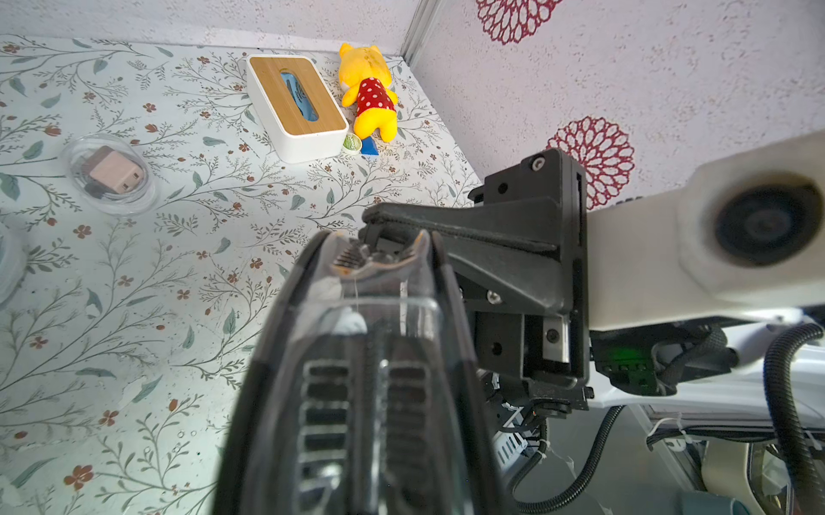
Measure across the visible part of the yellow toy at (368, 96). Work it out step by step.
Actual span ≈ 18.1 cm
Edge pixels: (363, 47), (373, 131)
Span in the image = sqrt((373 - 363)^2 + (131 - 47)^2) = 85 px
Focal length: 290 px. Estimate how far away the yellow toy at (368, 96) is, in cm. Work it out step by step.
Distance from the camera = focal length * actual span / span in the image = 290 * 18.1 / 85 = 61.8 cm
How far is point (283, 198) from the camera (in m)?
0.466
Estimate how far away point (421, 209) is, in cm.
10.3
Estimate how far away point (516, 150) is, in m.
0.699
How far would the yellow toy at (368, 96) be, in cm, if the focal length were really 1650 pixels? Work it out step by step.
Distance from the camera = focal length * actual span / span in the image = 1650 * 18.1 / 85 = 351.4 cm
